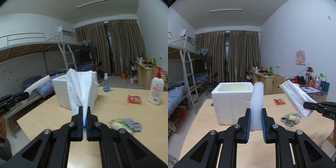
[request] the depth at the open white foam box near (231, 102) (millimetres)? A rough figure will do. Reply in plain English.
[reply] The distance from the camera to the open white foam box near (231, 102) is 294 millimeters.
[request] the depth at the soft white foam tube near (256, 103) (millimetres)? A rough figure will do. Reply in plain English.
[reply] The distance from the camera to the soft white foam tube near (256, 103) is 125 millimeters.
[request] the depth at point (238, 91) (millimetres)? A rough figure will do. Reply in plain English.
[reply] The distance from the camera to point (238, 91) is 299 millimeters.
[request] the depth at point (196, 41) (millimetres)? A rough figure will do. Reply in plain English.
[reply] The distance from the camera to point (196, 41) is 2801 millimeters.
